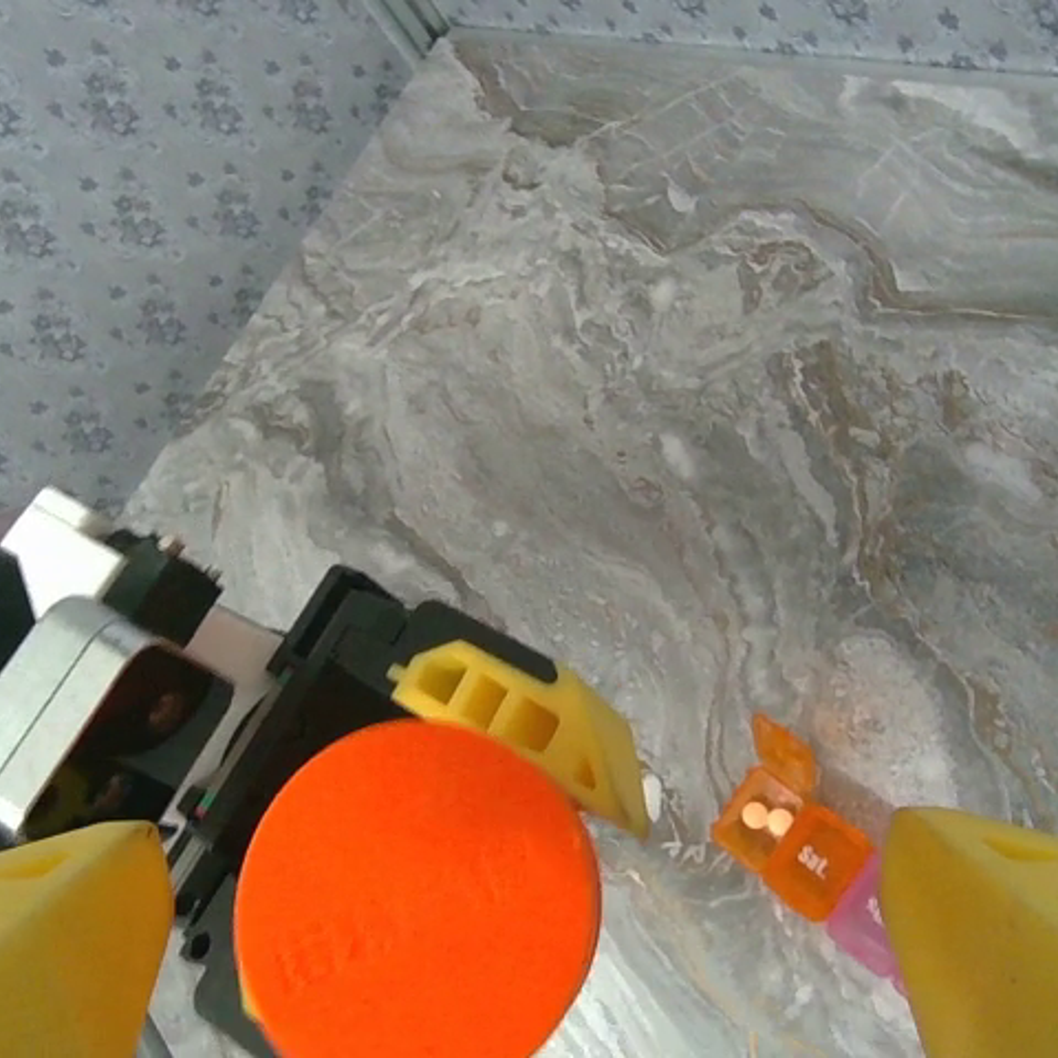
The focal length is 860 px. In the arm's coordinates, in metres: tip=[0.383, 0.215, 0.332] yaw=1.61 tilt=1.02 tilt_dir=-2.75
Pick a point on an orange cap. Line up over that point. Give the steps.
Orange cap: at (415, 915)
Going straight down, the gripper lands at: (619, 876)
Gap right in the image ≈ -0.025 m
Gap up in the image ≈ -0.004 m
Image right, in the arm's axes = (cos(yaw), sin(yaw)) = (cos(1.61), sin(1.61)) = (-0.039, 0.999)
Image up, in the arm's axes = (-sin(yaw), cos(yaw)) = (-0.999, -0.039)
Move = gap right × image right + gap up × image up = -0.025 × (-0.039, 0.999) + (-0.004) × (-0.999, -0.039) = (0.005, -0.025) m
New position = tip + move = (0.383, 0.215) + (0.005, -0.025) = (0.388, 0.190) m
Length of the move = √(0.005² + (-0.025)²) = 0.025 m
Already lined up (within 0.02 m)? 0.025 ≥ 0.02, so no
